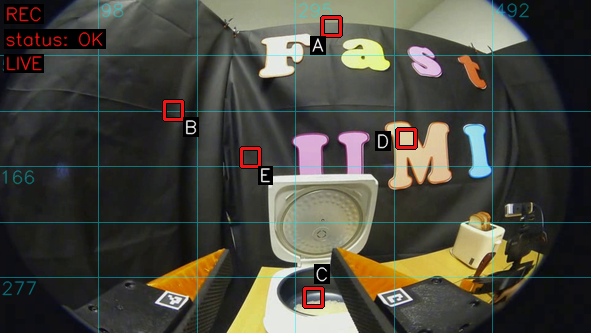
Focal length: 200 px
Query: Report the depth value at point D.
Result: ~69 cm
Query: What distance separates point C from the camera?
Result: ~38 cm
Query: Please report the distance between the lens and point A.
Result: ~77 cm
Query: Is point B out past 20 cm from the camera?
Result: yes
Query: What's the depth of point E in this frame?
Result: ~79 cm
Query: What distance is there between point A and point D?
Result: ~74 cm
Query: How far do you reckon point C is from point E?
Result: ~62 cm
